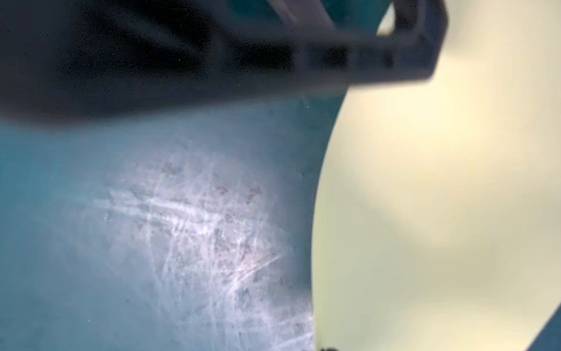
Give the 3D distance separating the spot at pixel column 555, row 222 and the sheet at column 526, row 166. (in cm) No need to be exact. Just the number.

2

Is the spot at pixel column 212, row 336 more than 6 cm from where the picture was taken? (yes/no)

Yes.

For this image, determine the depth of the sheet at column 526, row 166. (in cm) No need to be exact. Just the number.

12

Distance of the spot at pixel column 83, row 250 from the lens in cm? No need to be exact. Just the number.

15

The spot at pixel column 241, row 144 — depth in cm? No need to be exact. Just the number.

14

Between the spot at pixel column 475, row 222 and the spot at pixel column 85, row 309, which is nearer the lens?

spot at pixel column 475, row 222

